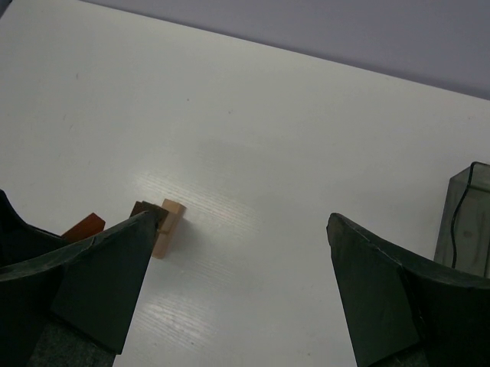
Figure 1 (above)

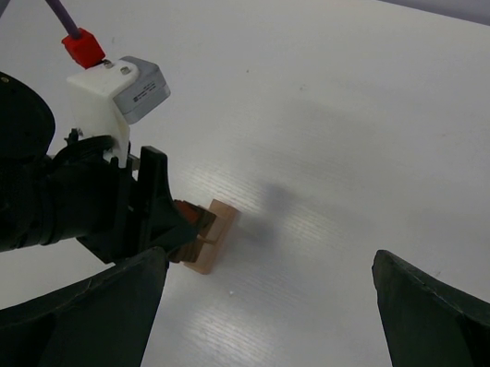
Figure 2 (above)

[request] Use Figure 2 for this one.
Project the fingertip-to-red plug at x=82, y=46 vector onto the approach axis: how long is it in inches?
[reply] 6.2 inches
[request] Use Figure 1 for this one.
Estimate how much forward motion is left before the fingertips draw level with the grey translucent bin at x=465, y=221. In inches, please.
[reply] 5.4 inches
